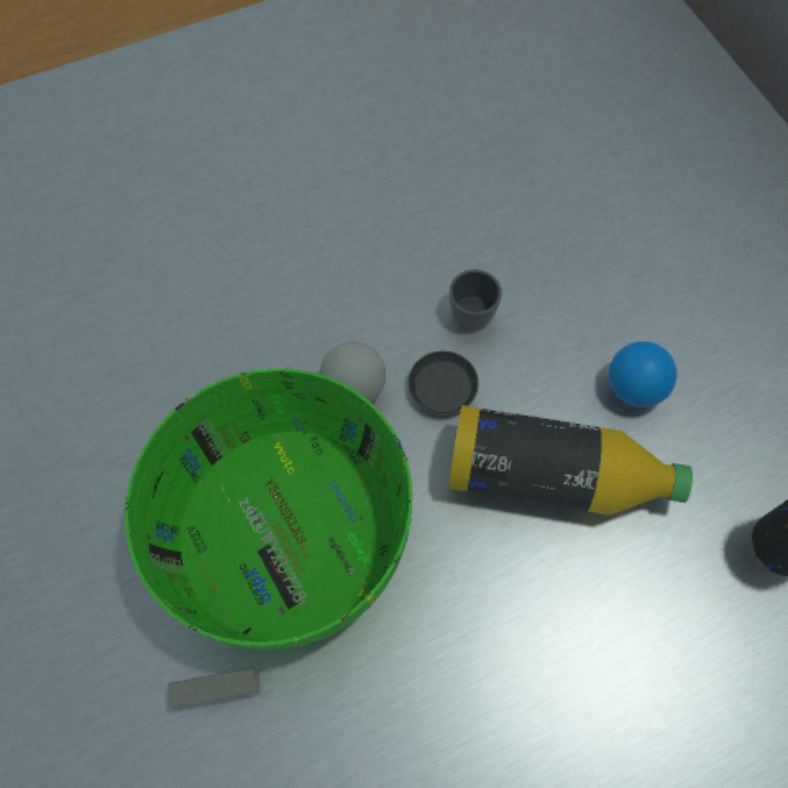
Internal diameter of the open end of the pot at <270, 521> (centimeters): 20
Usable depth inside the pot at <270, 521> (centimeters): 9
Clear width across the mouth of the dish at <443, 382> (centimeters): 6
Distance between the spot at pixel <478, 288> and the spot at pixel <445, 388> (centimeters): 10
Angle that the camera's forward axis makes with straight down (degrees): 24
